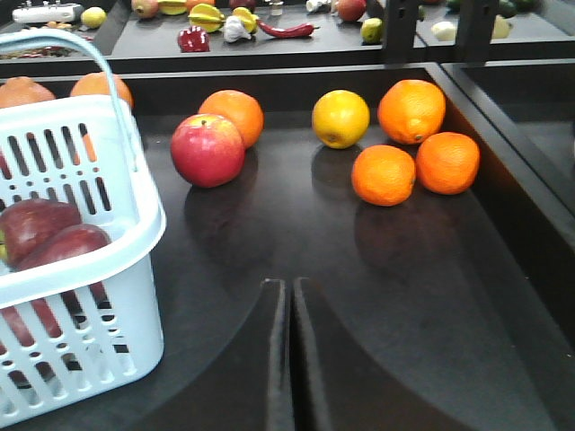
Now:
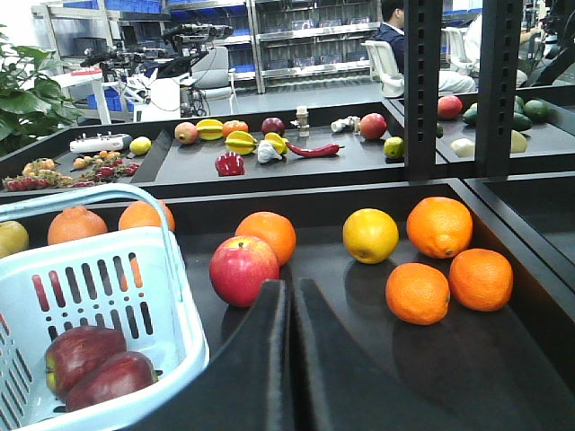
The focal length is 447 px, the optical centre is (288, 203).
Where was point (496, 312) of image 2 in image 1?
[458, 195]
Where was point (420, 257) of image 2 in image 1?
[389, 142]
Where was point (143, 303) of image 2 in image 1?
[98, 179]
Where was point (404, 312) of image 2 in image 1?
[369, 193]
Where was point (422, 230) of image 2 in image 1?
[394, 114]
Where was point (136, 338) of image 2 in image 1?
[93, 214]
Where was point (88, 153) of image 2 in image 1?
[34, 23]
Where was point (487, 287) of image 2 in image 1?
[452, 170]
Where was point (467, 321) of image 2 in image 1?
[429, 203]
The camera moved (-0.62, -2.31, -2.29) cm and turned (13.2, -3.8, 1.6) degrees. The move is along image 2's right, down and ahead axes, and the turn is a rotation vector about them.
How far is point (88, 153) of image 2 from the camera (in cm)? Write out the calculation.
Match in image 1: (34, 23)
Lens distortion: small
With the camera's turn undone = (34, 23) rotated by (-13.2, 3.8, -1.6) degrees = (82, 144)
Shift in y = 144 - 153 = -9 px, too small to triangulate
Depth ≈ 149.8 cm
